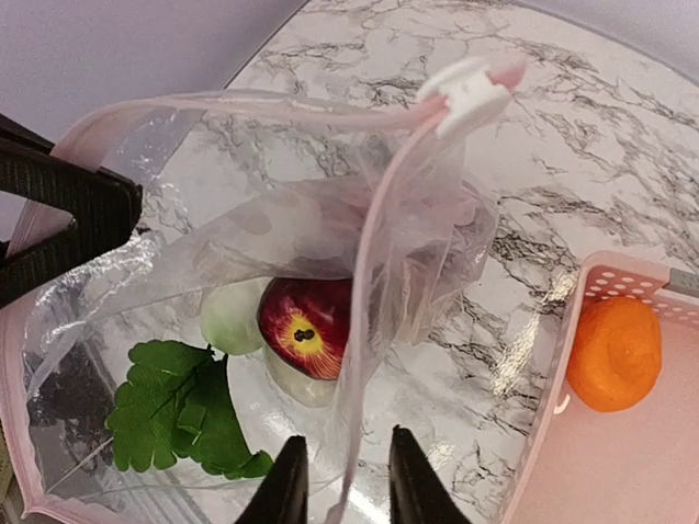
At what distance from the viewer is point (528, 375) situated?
0.887ft

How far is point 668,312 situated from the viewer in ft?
0.712

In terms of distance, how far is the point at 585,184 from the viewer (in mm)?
294

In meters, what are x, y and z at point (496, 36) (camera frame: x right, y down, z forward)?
(0.175, -0.265, 0.370)

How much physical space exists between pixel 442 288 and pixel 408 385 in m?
0.085

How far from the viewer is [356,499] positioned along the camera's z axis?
0.278 meters

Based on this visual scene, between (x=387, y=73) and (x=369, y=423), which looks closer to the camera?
(x=369, y=423)

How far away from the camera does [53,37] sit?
1.033 ft

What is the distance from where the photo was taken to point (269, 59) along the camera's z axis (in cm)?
48.5

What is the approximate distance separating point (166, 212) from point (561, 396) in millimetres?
492

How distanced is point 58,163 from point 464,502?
330 mm

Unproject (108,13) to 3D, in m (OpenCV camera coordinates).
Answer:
(-0.317, -0.329, 0.354)

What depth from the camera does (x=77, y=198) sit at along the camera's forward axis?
0.249 ft

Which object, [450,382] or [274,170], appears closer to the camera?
[450,382]

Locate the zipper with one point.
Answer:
(468, 95)

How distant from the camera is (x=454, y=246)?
0.314 m

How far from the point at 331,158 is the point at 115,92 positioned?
0.340 metres

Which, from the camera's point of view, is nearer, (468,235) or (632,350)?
(632,350)
